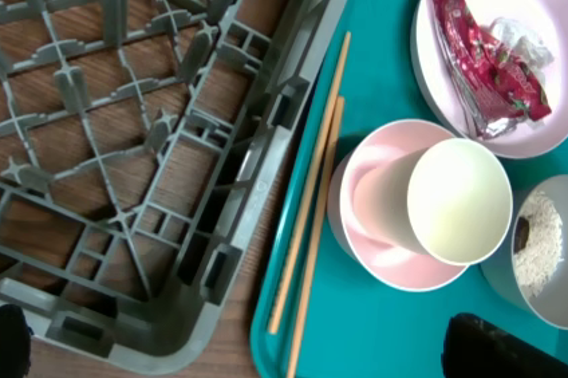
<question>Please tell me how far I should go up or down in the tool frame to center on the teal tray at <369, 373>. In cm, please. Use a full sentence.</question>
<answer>For the arm to point straight at the teal tray at <369, 373>, its up/down shift in the gripper frame is 21.1 cm down.</answer>
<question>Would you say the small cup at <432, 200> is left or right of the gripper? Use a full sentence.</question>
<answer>In the photo, the small cup at <432, 200> is found to the right of the gripper.</answer>
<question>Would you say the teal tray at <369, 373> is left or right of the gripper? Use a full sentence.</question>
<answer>In the photo, the teal tray at <369, 373> is found to the right of the gripper.</answer>
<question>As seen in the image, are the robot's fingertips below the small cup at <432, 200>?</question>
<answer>Yes.</answer>
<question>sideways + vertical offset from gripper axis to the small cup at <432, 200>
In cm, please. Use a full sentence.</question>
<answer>In the gripper's frame, pointing the fingers straight at the small cup at <432, 200> calls for a shift of 11.7 cm right and 5.6 cm down.</answer>
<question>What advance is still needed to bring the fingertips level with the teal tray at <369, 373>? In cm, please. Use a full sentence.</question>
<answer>Ignoring sideways offset, the teal tray at <369, 373> is ahead of the fingertips along the tool axis by 16.2 cm.</answer>
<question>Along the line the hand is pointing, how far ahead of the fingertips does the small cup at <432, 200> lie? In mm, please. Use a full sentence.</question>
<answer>Measured along the approach axis, the fingertips are short of the small cup at <432, 200> by 158 mm.</answer>
